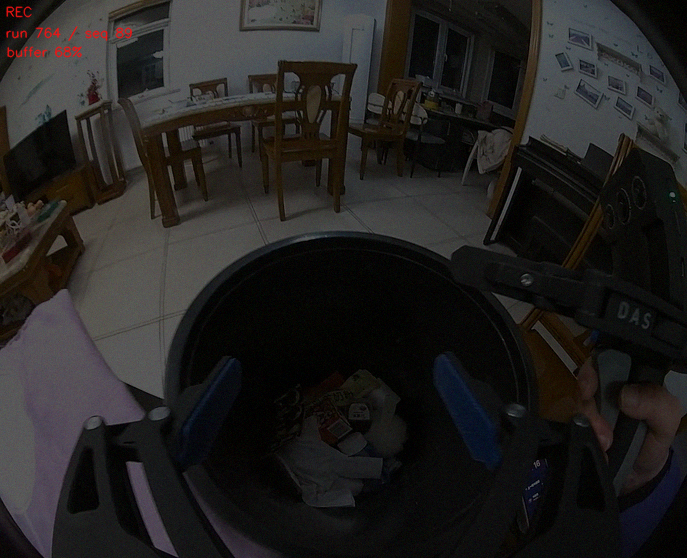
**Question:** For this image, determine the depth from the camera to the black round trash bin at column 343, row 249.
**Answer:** Looks like 0.8 ft.

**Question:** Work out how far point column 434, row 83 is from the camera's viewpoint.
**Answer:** Close to 9.9 ft.

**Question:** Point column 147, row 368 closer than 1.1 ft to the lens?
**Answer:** no

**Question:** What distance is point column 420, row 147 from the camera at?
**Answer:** Looks like 8.2 ft.

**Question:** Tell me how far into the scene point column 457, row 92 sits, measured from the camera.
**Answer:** It's roughly 10.8 ft from the lens.

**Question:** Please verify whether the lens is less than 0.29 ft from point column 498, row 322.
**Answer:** no

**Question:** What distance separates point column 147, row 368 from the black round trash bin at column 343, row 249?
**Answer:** 3.4 ft

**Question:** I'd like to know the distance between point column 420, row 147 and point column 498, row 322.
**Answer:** That's roughly 9.4 ft.

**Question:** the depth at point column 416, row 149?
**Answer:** Roughly 7.7 ft from the viewpoint.

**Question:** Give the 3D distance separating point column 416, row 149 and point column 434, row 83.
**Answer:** I'd say 6.6 ft.

